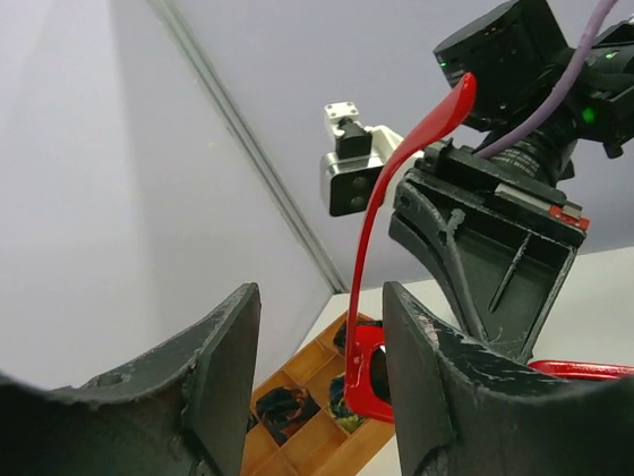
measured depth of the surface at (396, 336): 0.118 meters
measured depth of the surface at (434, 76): 0.732 meters
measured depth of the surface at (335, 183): 0.286 meters
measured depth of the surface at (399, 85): 0.767 meters
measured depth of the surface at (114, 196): 0.723 meters
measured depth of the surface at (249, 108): 0.931 meters
